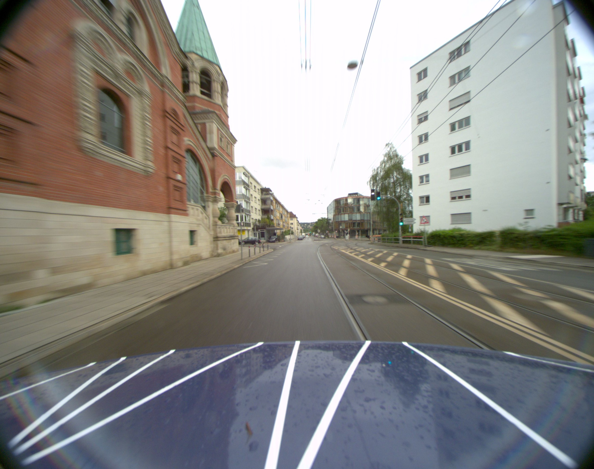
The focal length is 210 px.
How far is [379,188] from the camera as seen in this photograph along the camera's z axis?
37.8 meters

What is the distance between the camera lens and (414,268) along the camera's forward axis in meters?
9.66

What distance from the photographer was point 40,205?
5.25 metres

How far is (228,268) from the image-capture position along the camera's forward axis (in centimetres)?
1104

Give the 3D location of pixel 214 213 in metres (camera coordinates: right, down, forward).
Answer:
(-6.13, -1.72, 15.20)

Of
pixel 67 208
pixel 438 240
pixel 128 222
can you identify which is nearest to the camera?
pixel 67 208

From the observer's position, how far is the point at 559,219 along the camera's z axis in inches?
824

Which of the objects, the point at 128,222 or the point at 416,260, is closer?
the point at 128,222

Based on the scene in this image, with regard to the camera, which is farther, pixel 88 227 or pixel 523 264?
pixel 523 264

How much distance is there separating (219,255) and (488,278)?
14873mm

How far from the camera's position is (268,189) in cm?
5999

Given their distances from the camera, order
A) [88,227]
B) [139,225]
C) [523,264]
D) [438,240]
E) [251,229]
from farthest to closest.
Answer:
[251,229] → [438,240] → [523,264] → [139,225] → [88,227]

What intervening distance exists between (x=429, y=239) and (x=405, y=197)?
19034 mm

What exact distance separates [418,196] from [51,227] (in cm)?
3317

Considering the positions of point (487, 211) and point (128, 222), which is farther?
point (487, 211)

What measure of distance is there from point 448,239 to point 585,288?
1358 centimetres

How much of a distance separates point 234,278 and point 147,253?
3711 mm

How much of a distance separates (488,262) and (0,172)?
1857 centimetres

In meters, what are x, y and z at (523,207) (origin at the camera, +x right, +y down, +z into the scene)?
(22.20, -2.87, 20.58)

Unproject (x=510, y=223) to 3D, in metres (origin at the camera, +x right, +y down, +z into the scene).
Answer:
(21.71, -1.32, 21.38)

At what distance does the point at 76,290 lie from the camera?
5.98 m

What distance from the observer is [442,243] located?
19.6m

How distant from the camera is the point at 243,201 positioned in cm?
4298
